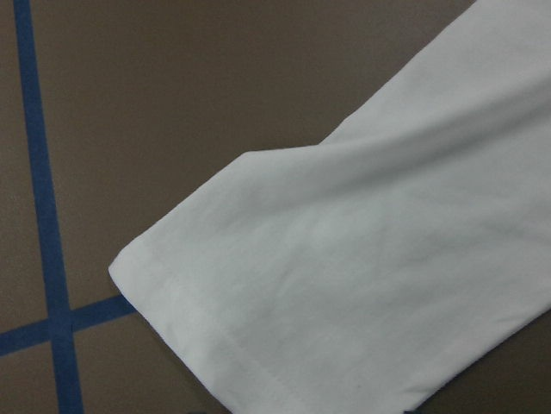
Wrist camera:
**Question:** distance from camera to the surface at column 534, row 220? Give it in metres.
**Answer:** Maybe 0.187m.

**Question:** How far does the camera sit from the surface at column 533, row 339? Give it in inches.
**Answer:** Around 6.7in.

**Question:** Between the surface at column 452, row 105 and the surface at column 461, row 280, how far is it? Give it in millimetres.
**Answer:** They're about 91mm apart.

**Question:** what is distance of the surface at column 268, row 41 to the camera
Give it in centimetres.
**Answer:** Looks like 22.9cm.

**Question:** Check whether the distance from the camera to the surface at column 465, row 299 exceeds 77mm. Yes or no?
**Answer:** yes

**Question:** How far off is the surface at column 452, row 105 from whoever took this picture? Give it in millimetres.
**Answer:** That's 209mm.

